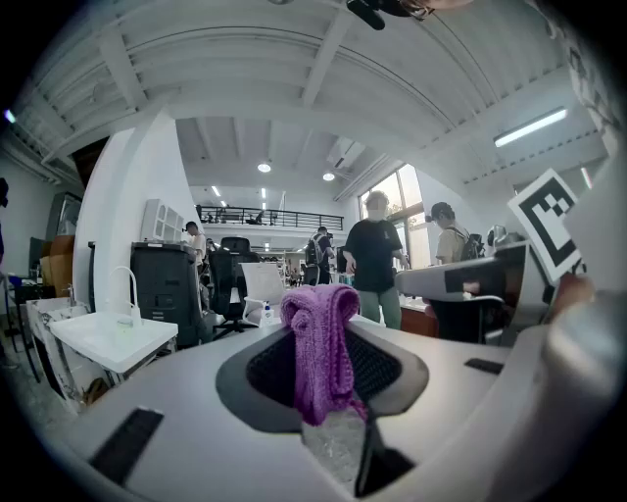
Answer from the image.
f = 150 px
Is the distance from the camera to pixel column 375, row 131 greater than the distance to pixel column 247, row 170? no
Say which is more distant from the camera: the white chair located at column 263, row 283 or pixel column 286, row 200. Pixel column 286, row 200, I'd say.
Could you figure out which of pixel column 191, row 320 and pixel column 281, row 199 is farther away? It would be pixel column 281, row 199.
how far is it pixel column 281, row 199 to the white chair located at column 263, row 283 It's about 20.6 feet.
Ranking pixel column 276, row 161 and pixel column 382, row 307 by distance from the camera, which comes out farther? The farther one is pixel column 276, row 161.
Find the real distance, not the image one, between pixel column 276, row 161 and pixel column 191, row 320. Approximately 21.2 feet.
